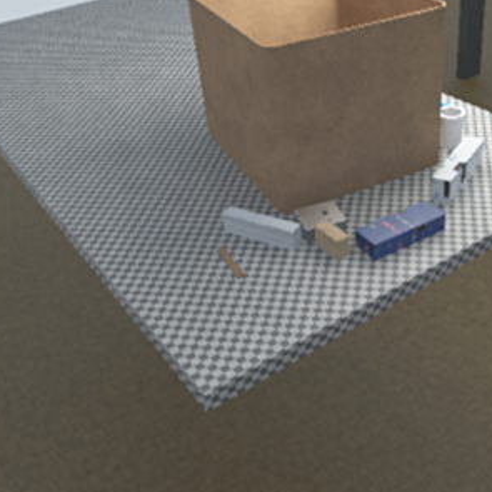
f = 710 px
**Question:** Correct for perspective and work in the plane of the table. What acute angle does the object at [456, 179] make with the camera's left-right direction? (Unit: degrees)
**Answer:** 55°.

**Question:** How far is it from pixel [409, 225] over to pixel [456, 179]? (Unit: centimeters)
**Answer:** 14.6 cm.

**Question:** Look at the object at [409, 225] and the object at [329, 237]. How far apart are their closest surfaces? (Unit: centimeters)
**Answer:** 2.0 cm.

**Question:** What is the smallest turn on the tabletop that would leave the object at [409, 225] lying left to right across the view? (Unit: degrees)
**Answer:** 28°.

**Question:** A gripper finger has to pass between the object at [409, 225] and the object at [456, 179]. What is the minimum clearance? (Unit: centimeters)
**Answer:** 4.5 cm.

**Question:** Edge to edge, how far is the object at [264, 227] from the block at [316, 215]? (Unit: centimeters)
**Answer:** 0.8 cm.

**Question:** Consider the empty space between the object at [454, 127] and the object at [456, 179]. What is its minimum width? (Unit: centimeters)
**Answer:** 3.5 cm.

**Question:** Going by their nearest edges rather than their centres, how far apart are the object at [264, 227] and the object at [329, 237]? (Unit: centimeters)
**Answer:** 2.1 cm.

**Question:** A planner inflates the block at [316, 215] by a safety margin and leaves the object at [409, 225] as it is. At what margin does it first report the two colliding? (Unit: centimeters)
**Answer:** 3.4 cm.

